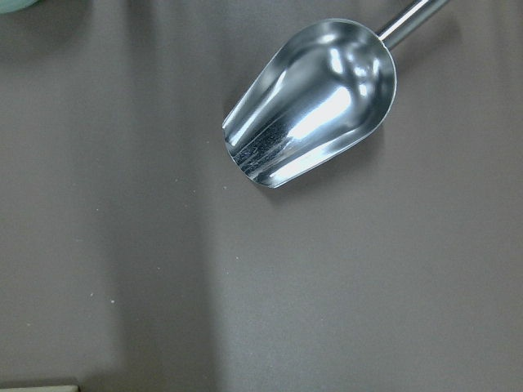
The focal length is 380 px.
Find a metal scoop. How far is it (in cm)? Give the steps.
Position in the image: (320, 97)
Opposite edges: (295, 35), (381, 121)
Size in pixels = √((381 - 295)² + (121 - 35)²) = 122 px
Physical size ≈ 9.4 cm
Distance from the camera = focal length · physical size / size in pixels = 380 · 9.4 / 122 = 29.3 cm
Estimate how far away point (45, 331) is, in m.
0.337
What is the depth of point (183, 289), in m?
0.335
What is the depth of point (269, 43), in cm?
32.8
